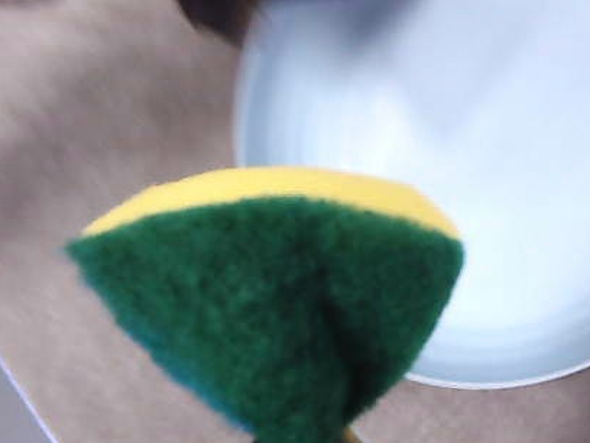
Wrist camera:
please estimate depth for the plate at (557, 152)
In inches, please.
It's roughly 11.5 inches from the lens.
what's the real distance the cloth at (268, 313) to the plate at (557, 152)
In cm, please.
Just about 24.3 centimetres.
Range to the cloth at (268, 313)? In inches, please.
The camera is 3.6 inches from the cloth at (268, 313).
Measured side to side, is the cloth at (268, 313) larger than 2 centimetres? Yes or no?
yes
